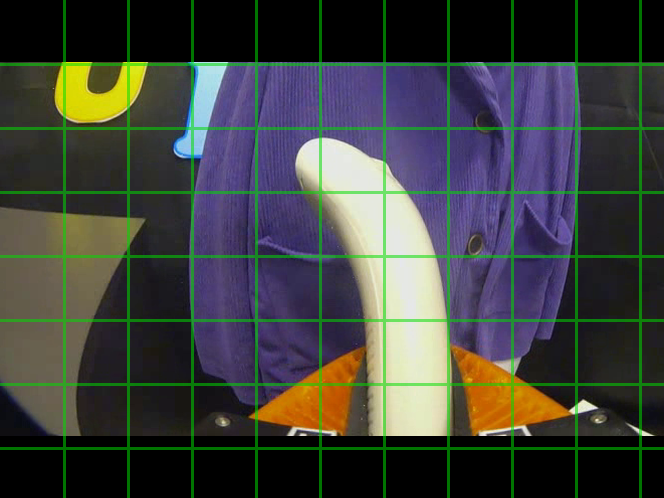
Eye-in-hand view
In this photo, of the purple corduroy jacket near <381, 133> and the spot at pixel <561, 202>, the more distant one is the spot at pixel <561, 202>.
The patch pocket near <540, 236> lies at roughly 0.271 m from the camera.
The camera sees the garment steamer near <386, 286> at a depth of 0.112 m.
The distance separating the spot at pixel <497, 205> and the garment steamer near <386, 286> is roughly 0.201 m.
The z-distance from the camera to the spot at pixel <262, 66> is 0.196 m.
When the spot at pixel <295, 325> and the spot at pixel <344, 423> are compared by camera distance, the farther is the spot at pixel <295, 325>.
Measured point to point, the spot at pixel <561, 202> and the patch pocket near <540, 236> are 0.069 m apart.
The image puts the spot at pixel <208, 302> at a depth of 0.275 m.
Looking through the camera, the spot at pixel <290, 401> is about 0.100 m away.
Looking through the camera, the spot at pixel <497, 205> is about 0.258 m away.
